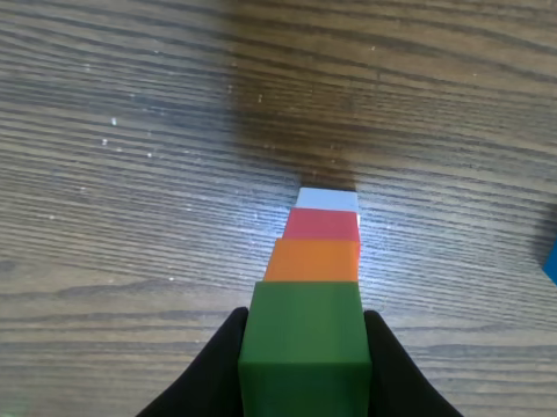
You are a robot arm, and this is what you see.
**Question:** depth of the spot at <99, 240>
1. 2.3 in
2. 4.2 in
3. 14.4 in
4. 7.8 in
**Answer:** 4

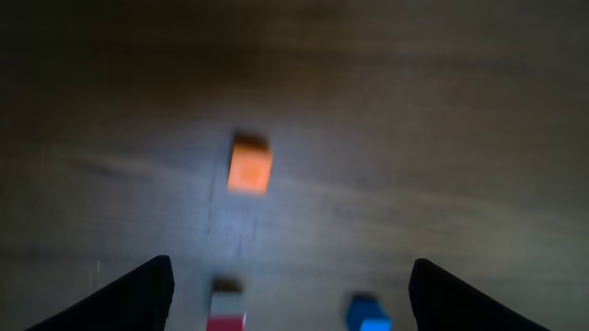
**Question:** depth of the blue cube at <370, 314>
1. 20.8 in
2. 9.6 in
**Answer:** 2

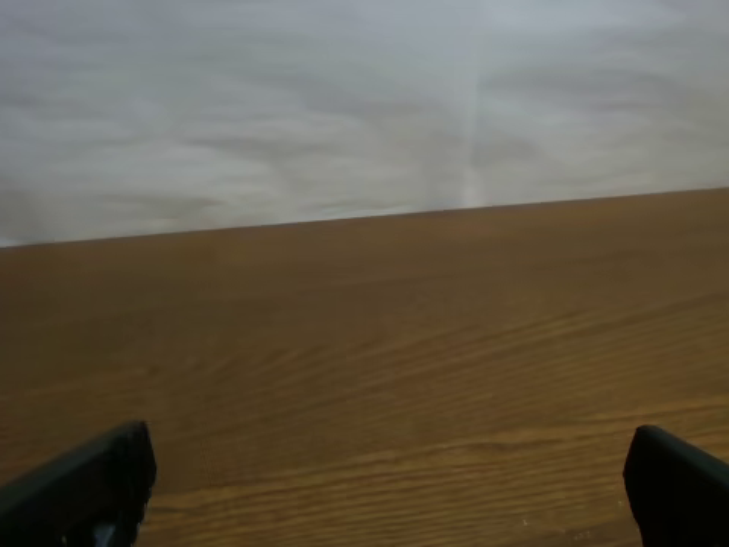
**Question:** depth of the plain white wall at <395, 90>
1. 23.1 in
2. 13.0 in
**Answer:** 1

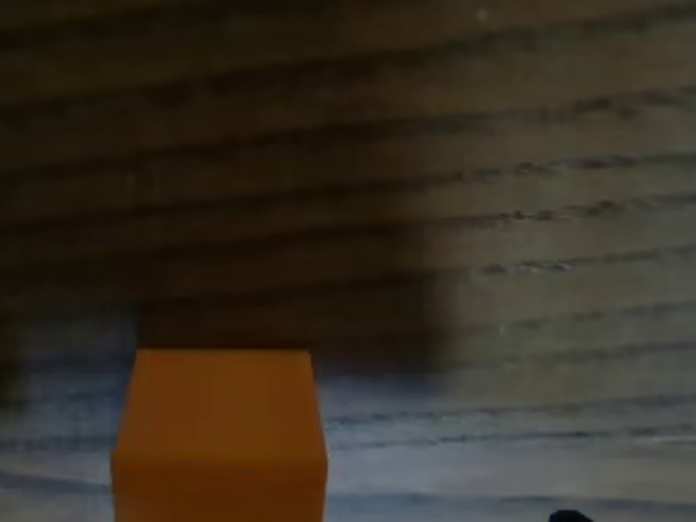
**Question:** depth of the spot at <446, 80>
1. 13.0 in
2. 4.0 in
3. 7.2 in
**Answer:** 2

